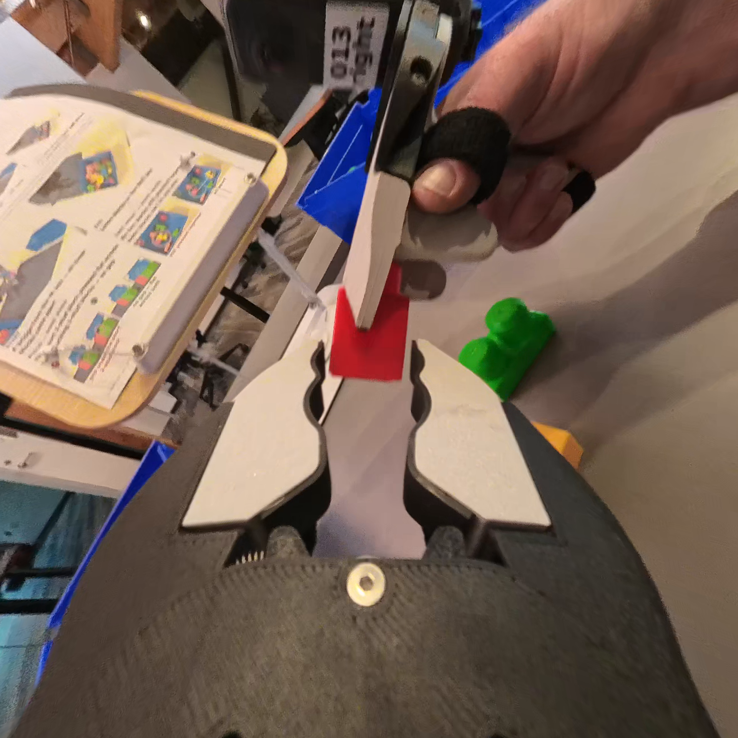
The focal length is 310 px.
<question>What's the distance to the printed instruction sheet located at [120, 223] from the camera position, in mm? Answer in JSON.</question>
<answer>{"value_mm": 301}</answer>
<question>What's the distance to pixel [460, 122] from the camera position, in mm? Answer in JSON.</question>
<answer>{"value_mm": 111}</answer>
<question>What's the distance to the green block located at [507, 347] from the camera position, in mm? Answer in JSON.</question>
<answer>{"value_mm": 206}</answer>
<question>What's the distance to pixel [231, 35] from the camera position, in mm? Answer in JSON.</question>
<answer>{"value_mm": 145}</answer>
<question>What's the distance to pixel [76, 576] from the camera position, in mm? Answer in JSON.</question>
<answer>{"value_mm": 328}</answer>
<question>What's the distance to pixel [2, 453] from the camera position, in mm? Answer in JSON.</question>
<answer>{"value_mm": 2809}</answer>
